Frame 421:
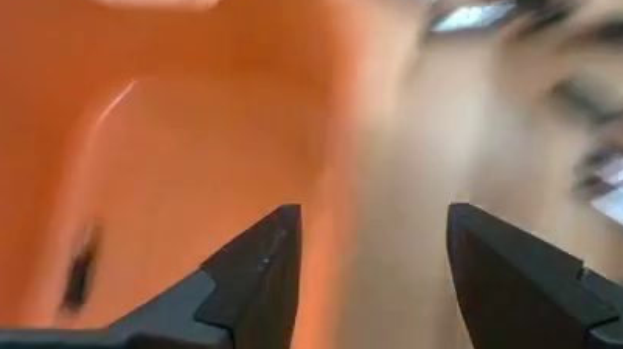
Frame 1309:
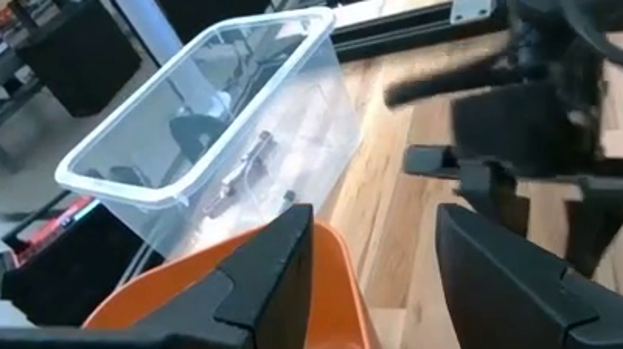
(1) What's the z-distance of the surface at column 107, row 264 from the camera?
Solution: About 170.7 centimetres
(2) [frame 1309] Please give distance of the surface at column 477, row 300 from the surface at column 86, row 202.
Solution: About 176.0 centimetres
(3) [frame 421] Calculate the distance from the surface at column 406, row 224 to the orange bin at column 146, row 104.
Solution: About 16.4 centimetres
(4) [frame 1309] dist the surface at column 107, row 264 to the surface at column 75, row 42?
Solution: About 220.6 centimetres
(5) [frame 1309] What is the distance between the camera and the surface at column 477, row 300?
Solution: About 8.4 centimetres
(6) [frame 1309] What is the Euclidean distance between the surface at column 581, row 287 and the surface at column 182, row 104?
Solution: About 51.1 centimetres
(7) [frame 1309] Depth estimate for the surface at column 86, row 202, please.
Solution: About 167.2 centimetres
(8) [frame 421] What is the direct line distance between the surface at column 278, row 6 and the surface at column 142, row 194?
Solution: About 13.9 centimetres
